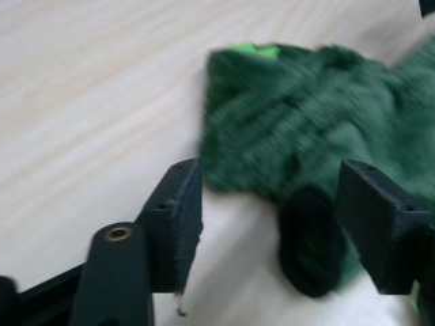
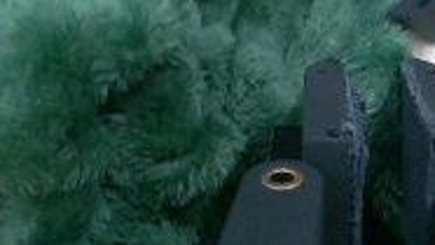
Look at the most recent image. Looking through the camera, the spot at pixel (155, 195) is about 93 mm away.
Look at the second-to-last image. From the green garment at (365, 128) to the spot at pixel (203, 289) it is 101 mm.
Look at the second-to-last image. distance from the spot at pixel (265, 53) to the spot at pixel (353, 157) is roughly 97 mm
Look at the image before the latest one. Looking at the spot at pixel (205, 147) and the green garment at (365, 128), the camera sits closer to the green garment at (365, 128).
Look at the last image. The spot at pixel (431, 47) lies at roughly 165 mm from the camera.
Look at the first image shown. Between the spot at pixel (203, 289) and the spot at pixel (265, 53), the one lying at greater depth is the spot at pixel (265, 53).
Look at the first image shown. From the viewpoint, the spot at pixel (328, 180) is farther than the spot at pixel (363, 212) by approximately 21 mm.
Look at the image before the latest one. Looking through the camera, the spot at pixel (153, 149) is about 176 mm away.
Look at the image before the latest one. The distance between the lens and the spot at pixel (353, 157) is 109 mm.
